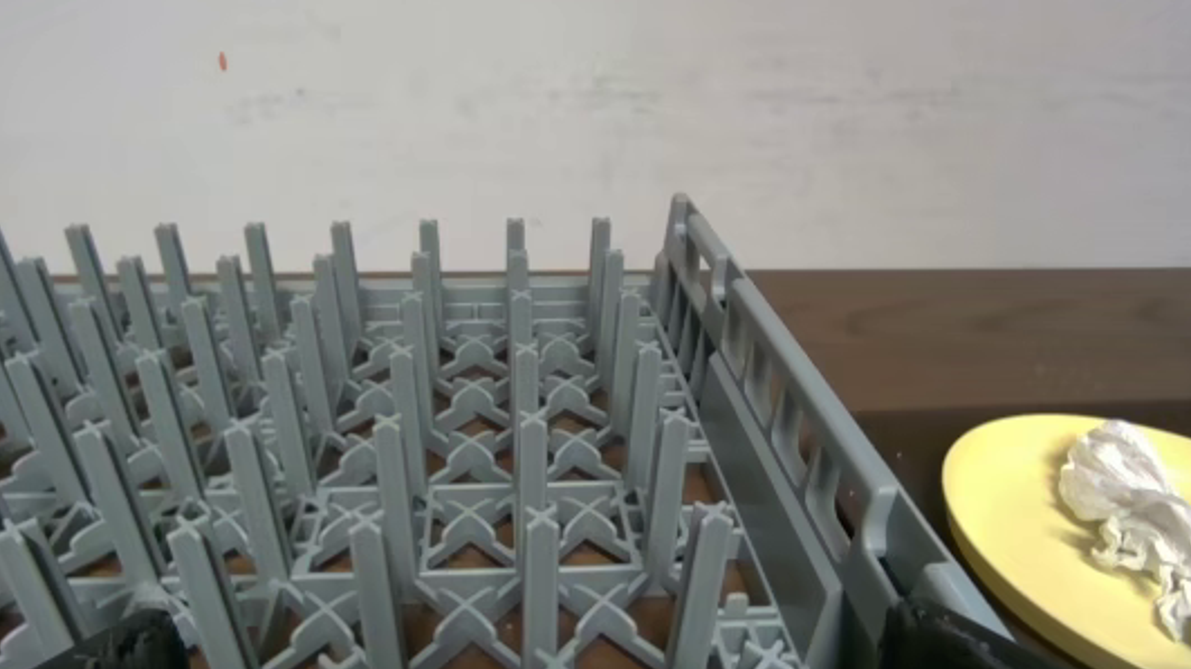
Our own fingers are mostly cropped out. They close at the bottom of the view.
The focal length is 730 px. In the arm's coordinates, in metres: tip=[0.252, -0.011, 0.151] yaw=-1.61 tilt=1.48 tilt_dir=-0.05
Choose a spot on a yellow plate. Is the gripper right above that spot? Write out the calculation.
Yellow plate: pixel (1086, 607)
Where the gripper would land: below the image
Error right in the image ≈ 0.238 m
Error up in the image ≈ 0.142 m
Image right, in the arm's axes = (cos(yaw), sin(yaw)) = (cos(-1.61), sin(-1.61)) = (-0.039, -0.999)
Image up, in the arm's axes = (-sin(yaw), cos(yaw)) = (0.999, -0.039)
Move = error right · image right + error up · image up = 0.238 · (-0.039, -0.999) + 0.142 · (0.999, -0.039) = (0.133, -0.243) m
Goal = tip + move = (0.252, -0.011) + (0.133, -0.243) = (0.385, -0.254) m
Length of the move = √(0.133² + (-0.243)²) = 0.277 m
Lined up (within 0.02 m)? 0.277 ≥ 0.02, so no
